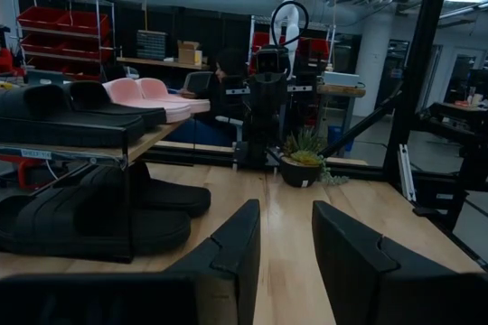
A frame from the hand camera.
### Tell me the distance from the viewpoint to the black slide sandal at (63, 222). Answer in meters.
About 0.368 meters from the camera.

### From the gripper's perspective, how far above or below its aim is the black slide sandal at (63, 222) (meters)?
0.139 meters down in the wrist view.

### How far does the black slide sandal at (63, 222) sit to either side of the jaws (meters)?
From here, 0.260 meters to the left.

